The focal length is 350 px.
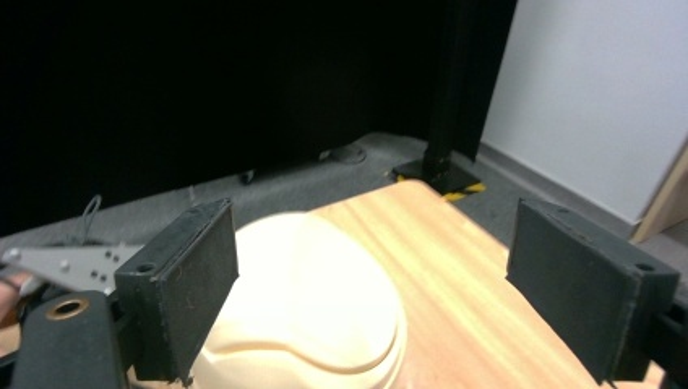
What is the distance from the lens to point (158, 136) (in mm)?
1281

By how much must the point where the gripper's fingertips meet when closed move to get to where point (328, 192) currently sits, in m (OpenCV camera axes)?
(-0.072, -0.015, 1.412)

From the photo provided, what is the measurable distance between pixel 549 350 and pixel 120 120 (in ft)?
4.41

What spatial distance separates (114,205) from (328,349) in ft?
4.86

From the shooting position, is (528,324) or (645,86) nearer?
(528,324)

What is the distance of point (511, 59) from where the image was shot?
1.47 meters

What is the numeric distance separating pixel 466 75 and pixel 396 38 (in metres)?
0.34

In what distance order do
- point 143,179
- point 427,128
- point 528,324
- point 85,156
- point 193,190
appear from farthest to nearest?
point 427,128, point 193,190, point 143,179, point 85,156, point 528,324

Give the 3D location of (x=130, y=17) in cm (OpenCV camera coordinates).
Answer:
(-63.6, -53.0, 104.5)

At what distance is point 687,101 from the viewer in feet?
3.34

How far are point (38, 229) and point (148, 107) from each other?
1.994 feet

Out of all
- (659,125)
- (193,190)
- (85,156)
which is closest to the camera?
(659,125)

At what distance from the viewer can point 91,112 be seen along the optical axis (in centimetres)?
113.9

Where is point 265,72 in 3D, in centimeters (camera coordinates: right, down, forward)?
(-29.4, -46.1, 132.8)

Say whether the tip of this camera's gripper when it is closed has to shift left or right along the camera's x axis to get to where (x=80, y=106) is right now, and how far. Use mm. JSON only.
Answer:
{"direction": "left", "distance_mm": 848}

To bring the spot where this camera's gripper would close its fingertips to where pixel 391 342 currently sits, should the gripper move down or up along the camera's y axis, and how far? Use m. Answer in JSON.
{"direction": "down", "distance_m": 0.077}

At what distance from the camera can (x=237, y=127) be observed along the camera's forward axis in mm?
1402

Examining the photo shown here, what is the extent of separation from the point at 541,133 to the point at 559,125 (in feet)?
0.27

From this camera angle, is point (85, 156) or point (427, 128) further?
point (427, 128)

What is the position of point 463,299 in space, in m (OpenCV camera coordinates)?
(0.133, 0.117, 0.390)

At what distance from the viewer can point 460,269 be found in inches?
16.72

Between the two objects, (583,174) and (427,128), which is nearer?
(583,174)

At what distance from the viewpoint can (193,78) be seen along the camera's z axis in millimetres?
1224

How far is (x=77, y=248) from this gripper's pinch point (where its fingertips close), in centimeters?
27.0

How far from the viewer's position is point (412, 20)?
55.94 inches

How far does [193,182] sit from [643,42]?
162.7cm

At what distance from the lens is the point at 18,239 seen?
124.7 cm
